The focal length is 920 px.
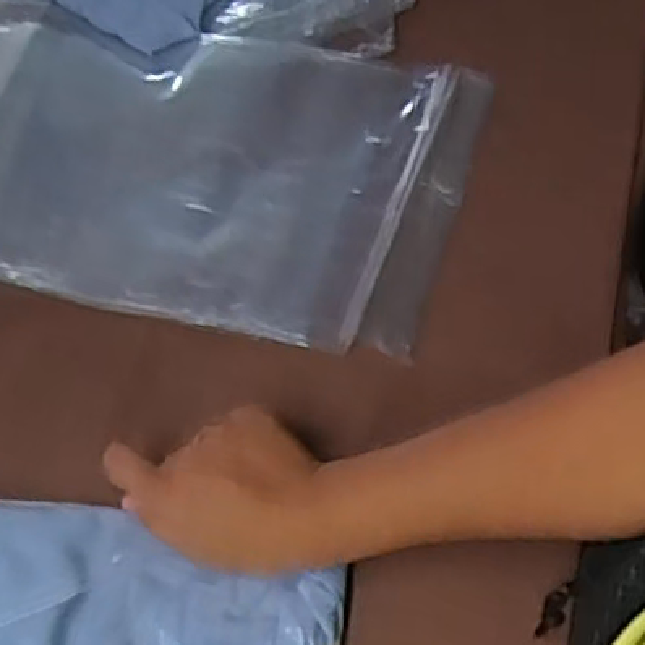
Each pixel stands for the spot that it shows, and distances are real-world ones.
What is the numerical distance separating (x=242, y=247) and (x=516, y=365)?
0.192 metres

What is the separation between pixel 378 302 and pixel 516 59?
229 millimetres

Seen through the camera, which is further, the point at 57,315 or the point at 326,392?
the point at 57,315

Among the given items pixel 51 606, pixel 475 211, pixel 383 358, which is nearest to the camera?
pixel 51 606

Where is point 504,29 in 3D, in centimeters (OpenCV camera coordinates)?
(13.7, -22.0, 67.9)

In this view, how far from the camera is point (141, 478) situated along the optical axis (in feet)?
1.576

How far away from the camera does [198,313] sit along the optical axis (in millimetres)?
577

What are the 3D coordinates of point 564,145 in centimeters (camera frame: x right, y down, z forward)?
(16.6, -12.2, 61.9)

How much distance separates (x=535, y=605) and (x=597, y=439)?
0.129 meters

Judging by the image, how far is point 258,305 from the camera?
22.52 inches

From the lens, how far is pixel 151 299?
0.581m

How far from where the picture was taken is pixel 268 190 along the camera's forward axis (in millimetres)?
618

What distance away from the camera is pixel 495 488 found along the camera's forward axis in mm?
407

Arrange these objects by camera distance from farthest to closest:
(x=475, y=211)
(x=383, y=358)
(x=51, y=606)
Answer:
(x=475, y=211)
(x=383, y=358)
(x=51, y=606)

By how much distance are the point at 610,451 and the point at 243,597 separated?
0.671ft

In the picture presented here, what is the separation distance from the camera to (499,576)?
0.472 meters

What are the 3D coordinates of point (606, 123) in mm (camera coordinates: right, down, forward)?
(197, -138, 625)

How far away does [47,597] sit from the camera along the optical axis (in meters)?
0.468

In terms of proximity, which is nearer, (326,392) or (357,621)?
(357,621)

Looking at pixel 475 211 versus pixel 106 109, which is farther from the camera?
pixel 106 109

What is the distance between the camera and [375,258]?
57.8 centimetres

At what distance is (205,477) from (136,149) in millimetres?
272

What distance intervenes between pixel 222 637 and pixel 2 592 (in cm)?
11.1
